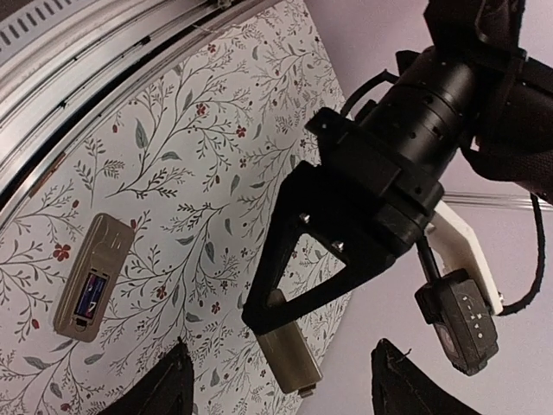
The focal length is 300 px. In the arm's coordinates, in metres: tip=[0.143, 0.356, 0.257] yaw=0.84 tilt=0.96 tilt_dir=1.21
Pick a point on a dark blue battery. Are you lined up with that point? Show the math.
Dark blue battery: at (95, 285)
Going straight down, the gripper lands at: (77, 241)
Error right in the picture: about 0.006 m
Error up in the picture: about -0.041 m
Picture right, in the arm's axes = (cos(yaw), sin(yaw)) = (cos(0.84), sin(0.84)) = (0.667, 0.745)
Picture up, in the arm's axes = (-sin(yaw), cos(yaw)) = (-0.745, 0.667)
Move = error right * picture right + error up * picture up = 0.006 * (0.667, 0.745) + (-0.041) * (-0.745, 0.667) = (0.035, -0.023) m
New position = tip + move = (0.143, 0.356) + (0.035, -0.023) = (0.178, 0.333) m
Length of the move = sqrt(0.035^2 + (-0.023)^2) = 0.042 m
Lined up (within 0.02 m)? 0.042 >= 0.02, so no
